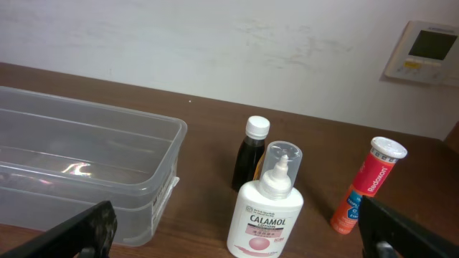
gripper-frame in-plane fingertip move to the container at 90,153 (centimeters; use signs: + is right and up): (-20.7, -10.6)
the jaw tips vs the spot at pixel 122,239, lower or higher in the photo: higher
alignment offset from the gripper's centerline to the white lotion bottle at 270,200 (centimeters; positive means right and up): (3.8, -7.7)
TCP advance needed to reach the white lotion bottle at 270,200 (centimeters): 9.4
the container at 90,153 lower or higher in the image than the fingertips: higher
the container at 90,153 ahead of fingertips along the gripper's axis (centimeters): 22.6
